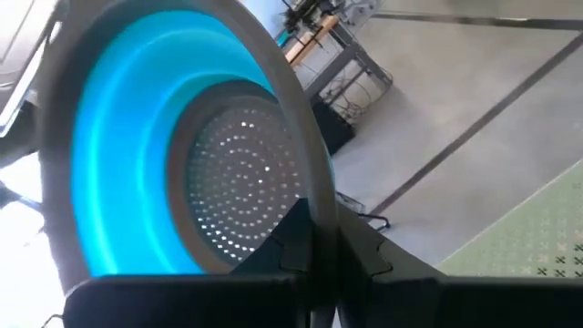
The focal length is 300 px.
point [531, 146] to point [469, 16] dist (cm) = 195
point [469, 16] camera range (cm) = 286
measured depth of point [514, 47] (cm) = 211
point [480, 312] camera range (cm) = 4
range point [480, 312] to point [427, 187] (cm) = 205
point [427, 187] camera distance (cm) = 190
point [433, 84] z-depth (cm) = 261
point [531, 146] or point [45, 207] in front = point [45, 207]
